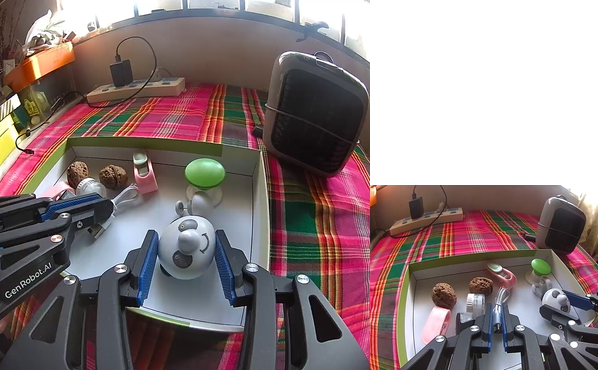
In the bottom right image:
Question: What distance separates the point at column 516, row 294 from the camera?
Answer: 153 millimeters

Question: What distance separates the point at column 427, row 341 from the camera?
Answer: 82 millimeters

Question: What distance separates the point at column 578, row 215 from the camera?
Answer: 150 millimeters

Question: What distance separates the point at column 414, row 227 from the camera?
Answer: 274 millimeters

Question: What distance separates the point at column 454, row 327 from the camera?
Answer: 119 millimeters

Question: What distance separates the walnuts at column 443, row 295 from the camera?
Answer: 116 millimeters

